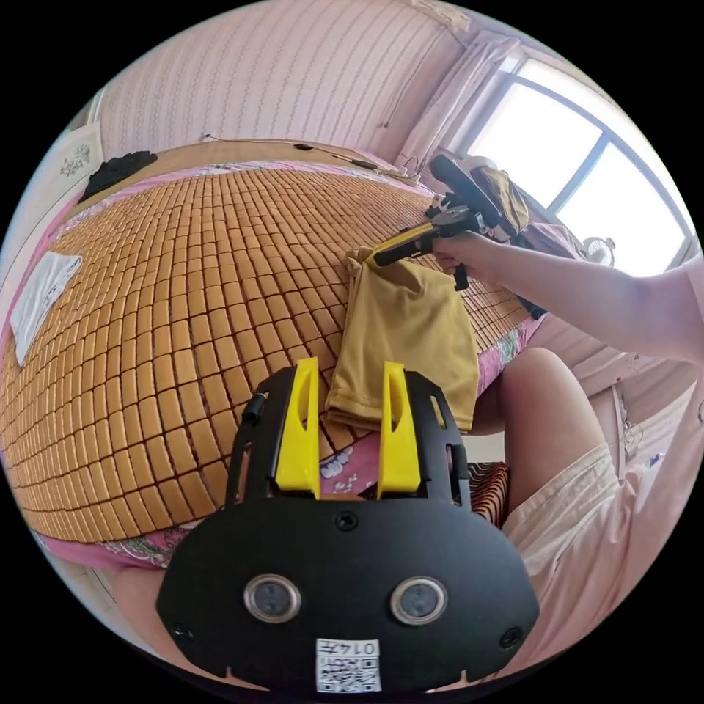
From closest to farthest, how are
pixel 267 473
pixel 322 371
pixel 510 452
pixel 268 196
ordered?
pixel 267 473, pixel 322 371, pixel 510 452, pixel 268 196

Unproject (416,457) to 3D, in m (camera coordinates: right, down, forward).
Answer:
(0.022, 0.036, 0.069)

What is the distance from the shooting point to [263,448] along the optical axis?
6.9 cm

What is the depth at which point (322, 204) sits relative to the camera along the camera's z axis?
473mm

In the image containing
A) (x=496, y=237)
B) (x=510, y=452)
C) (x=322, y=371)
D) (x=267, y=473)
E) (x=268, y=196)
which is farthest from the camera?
(x=496, y=237)

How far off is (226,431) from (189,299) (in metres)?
0.186

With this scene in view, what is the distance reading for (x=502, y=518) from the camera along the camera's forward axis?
219 millimetres

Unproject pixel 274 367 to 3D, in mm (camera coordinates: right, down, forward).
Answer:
(-92, 8, 225)

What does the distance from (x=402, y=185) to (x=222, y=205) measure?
1037 mm

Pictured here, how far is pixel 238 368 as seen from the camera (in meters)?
0.209

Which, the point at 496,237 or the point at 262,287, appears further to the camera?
the point at 496,237

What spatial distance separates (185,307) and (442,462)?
1.028 ft

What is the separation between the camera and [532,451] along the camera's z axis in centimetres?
27.1

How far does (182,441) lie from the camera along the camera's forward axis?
15.2cm

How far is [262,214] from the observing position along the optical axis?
1.206 ft

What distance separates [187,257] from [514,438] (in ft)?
2.266

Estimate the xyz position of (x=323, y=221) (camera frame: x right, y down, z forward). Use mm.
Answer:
(-77, -329, 426)

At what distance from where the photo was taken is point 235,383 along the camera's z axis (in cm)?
20.0

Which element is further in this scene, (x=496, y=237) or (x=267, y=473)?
(x=496, y=237)

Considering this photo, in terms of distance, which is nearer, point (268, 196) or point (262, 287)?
point (262, 287)

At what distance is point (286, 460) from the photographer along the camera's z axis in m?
0.067

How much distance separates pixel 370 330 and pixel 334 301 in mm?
71

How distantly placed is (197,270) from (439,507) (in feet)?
1.233
